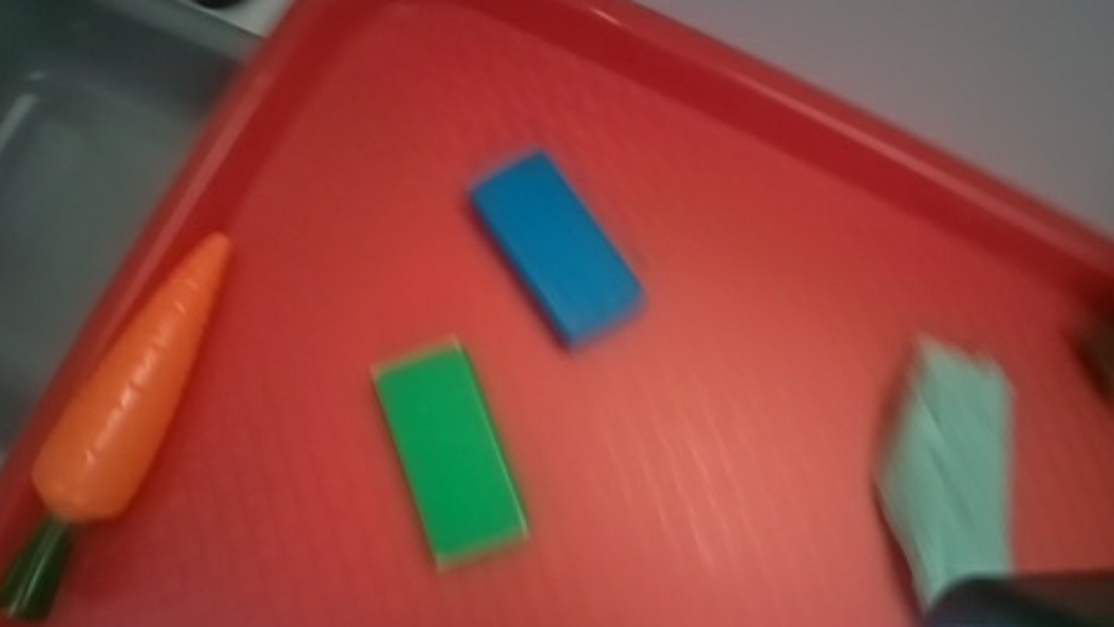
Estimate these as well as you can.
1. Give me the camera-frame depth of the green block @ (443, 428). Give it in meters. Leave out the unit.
0.235
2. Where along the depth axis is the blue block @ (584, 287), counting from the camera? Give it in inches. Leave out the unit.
9.7
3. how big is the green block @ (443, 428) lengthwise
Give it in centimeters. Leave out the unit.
6.3
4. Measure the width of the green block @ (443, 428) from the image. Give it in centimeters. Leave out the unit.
2.9
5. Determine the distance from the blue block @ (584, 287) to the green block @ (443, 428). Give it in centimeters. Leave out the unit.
6.2
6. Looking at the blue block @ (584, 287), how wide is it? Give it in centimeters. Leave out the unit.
3.0
